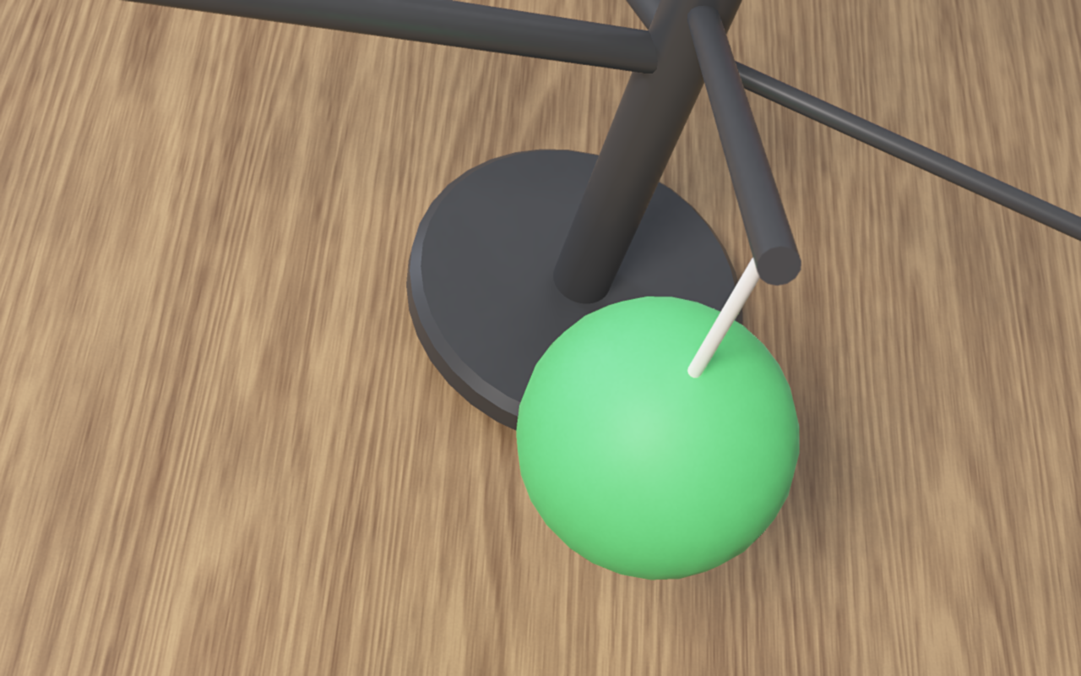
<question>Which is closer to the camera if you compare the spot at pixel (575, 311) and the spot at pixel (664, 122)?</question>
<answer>The spot at pixel (664, 122).</answer>
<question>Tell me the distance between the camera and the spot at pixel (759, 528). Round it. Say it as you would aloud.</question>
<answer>Thirty-two centimetres.</answer>
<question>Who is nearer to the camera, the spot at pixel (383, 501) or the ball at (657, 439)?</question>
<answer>The ball at (657, 439).</answer>
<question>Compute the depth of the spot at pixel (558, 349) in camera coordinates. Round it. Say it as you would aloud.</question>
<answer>Thirty-two centimetres.</answer>
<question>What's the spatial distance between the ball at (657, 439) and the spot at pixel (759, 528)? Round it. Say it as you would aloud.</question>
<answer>Four centimetres.</answer>
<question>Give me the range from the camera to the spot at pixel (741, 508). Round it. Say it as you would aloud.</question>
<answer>Thirty-one centimetres.</answer>
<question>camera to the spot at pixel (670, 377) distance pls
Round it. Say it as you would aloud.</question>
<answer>Thirty-one centimetres.</answer>
